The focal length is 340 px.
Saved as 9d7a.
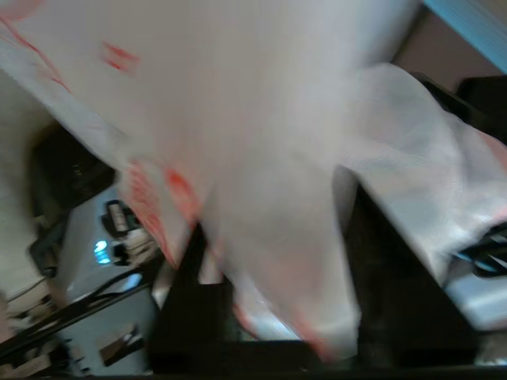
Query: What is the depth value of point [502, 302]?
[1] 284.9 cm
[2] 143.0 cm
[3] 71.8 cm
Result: [3] 71.8 cm
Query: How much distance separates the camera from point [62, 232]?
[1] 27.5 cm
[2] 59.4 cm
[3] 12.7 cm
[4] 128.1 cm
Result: [2] 59.4 cm
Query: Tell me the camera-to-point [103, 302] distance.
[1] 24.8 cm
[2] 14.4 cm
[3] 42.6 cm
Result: [3] 42.6 cm
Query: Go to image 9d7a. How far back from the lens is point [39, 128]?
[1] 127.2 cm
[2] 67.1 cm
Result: [2] 67.1 cm
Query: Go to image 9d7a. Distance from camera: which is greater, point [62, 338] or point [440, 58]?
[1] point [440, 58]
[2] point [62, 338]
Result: [1] point [440, 58]
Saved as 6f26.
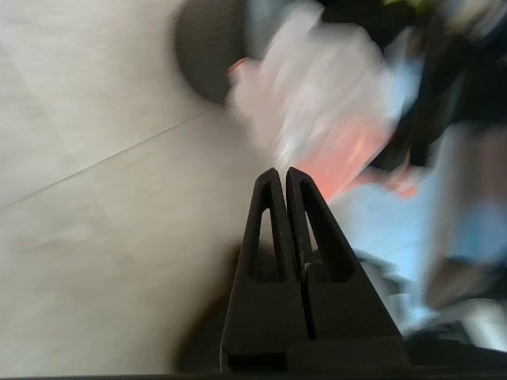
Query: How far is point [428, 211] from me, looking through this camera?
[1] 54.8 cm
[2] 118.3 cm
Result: [2] 118.3 cm
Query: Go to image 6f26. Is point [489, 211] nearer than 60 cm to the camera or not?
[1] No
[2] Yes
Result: [1] No
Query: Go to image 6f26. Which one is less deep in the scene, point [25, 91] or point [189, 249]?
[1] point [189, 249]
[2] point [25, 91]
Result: [2] point [25, 91]
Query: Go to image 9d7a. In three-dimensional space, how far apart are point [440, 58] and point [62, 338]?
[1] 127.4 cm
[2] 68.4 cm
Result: [1] 127.4 cm
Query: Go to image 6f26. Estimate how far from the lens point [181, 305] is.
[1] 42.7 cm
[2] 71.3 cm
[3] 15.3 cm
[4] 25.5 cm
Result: [2] 71.3 cm
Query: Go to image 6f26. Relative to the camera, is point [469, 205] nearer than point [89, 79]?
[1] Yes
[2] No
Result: [2] No
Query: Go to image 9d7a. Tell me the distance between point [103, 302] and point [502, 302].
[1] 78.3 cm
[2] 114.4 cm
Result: [1] 78.3 cm
